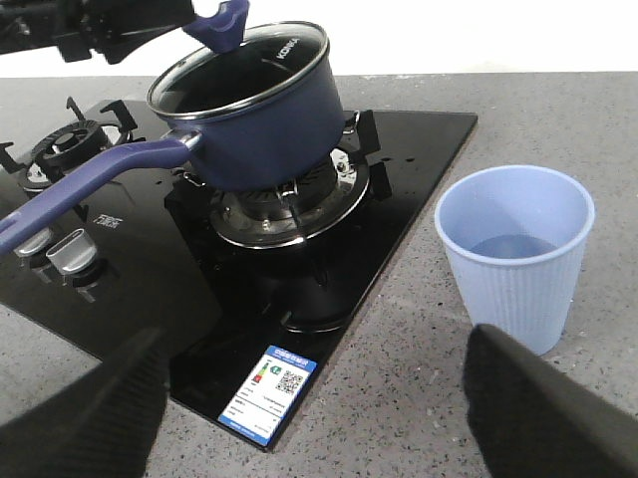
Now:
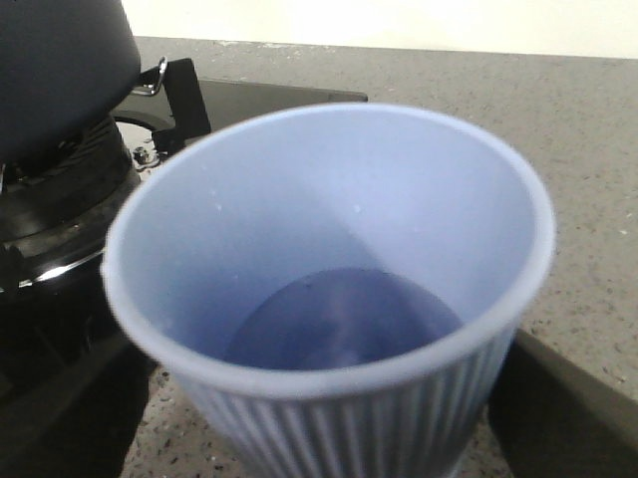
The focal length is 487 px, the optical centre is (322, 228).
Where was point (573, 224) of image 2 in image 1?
[608, 193]
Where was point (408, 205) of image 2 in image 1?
[504, 191]
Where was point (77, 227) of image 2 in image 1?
[320, 210]
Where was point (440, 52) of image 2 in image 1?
[528, 74]
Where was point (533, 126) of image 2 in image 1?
[592, 130]
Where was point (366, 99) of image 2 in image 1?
[476, 118]
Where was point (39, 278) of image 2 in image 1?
[309, 236]
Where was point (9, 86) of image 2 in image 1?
[305, 144]
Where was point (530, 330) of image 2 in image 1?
hidden
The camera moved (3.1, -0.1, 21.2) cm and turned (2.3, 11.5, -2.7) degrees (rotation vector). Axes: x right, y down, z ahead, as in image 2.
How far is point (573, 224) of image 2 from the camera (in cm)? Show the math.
Same point in image 1: (608, 193)
Lens distortion: small
Corrected for the turn = (608, 193) rotated by (-2.3, -11.5, 2.7) degrees = (489, 225)
Disparity in x = 489 - 573 = -84 px
Pixels from centre = 489 - 322 = 167 px
Depth = (focal length * move right - pixels from centre * move ahead) / disparity = (487 * 3.1 - 167 * 21.2) / (-84) = (1509.7 - 3540.4) / (-84) = -2030.7 / (-84) = 24.2 cm
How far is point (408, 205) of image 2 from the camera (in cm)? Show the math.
Same point in image 1: (504, 191)
Lens distortion: small
Corrected for the turn = (504, 191) rotated by (-2.3, -11.5, 2.7) degrees = (400, 218)
Disparity in y = 218 - 205 = 13 px
Pixels from centre = 218 - 228 = -10 px
Depth = (focal length * move down - pixels from centre * move ahead) / disparity = (487 * (-0.1) - (-10) * 21.2) / 13 = (-48.7 - (-212)) / 13 = 163.3 / 13 = 12.6 cm
